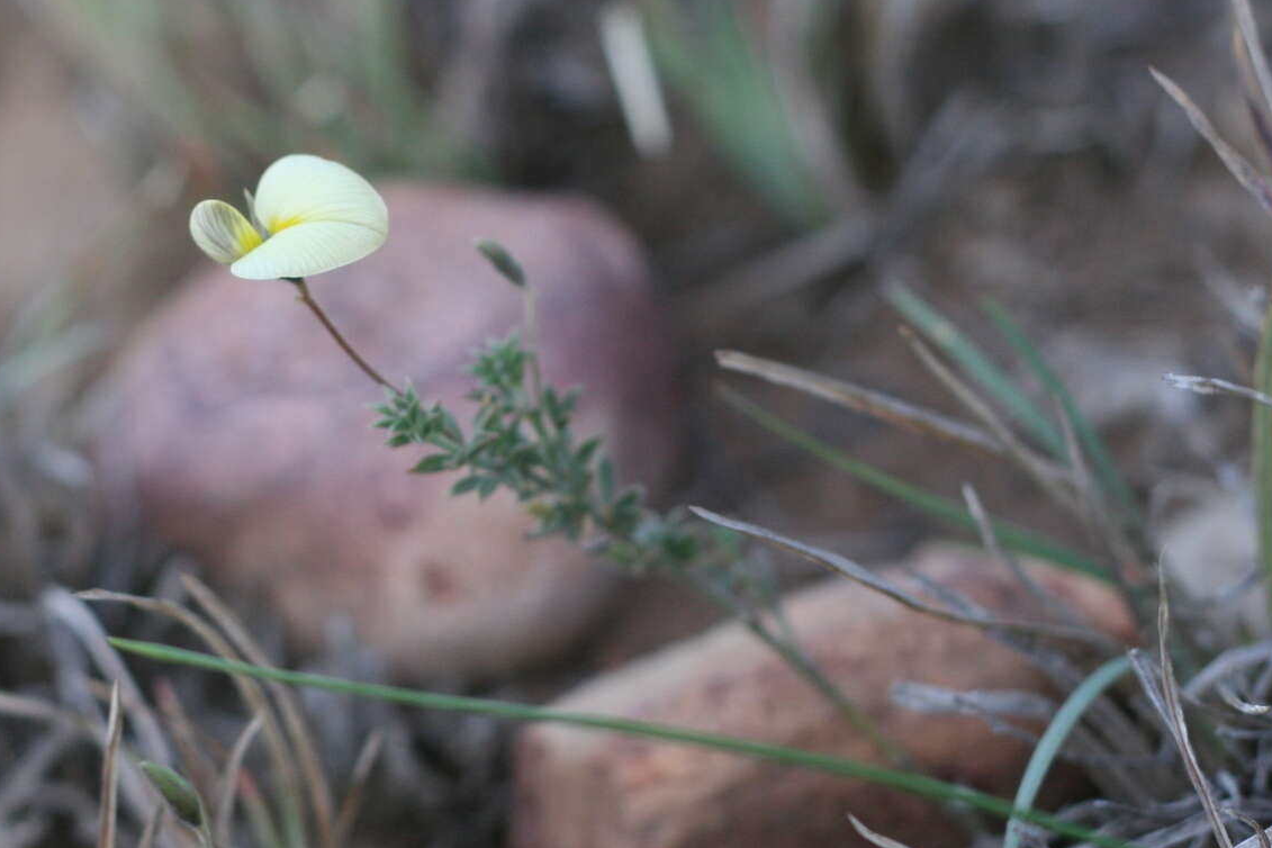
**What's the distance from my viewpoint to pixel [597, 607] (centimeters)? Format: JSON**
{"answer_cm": 23.4}

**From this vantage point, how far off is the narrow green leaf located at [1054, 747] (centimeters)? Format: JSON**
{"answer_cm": 16.1}

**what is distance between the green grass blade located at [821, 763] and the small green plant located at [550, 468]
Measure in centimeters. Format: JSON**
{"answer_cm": 3.2}

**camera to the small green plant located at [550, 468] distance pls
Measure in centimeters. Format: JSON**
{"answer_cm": 16.2}

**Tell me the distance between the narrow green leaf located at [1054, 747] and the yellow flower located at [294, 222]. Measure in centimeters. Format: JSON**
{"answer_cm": 6.9}

